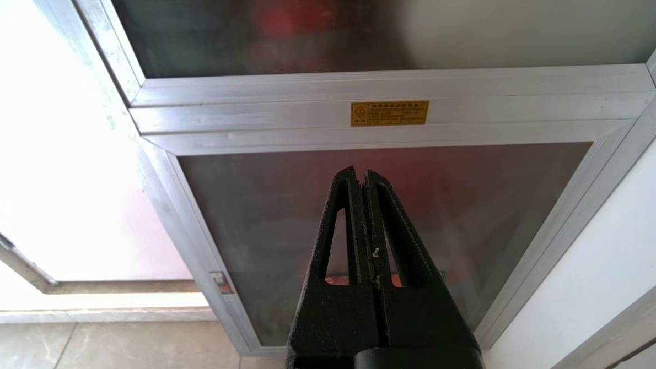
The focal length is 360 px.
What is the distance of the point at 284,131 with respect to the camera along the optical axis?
1.498ft

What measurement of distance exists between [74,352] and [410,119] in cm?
133.7

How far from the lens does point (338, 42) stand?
0.379 meters

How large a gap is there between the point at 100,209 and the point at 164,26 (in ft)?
2.270

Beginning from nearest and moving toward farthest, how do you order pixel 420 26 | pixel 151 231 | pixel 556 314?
pixel 420 26, pixel 556 314, pixel 151 231

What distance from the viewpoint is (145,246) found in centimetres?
100.3

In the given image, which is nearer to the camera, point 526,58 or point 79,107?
point 526,58

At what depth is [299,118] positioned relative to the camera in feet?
1.450

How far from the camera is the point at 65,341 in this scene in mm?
1199

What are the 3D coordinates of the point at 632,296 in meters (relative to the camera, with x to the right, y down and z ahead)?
(0.430, 0.159, 0.503)

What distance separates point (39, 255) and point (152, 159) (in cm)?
84.0

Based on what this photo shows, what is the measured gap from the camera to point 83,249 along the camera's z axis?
101.4cm

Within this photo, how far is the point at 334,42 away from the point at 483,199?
0.327 metres

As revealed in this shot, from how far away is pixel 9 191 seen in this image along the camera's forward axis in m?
0.851

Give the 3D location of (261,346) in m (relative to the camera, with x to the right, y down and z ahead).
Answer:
(-0.174, 0.426, 0.944)

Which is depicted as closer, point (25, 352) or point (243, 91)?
point (243, 91)

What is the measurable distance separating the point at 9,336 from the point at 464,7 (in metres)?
1.636

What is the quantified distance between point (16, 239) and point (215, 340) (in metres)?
0.633

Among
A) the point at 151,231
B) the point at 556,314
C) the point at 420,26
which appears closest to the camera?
the point at 420,26

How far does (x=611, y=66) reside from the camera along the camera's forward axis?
1.285 ft

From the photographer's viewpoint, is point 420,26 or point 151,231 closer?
point 420,26

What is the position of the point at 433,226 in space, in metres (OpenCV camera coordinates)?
(0.174, 0.069, 0.590)

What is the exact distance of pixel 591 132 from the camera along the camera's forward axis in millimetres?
454
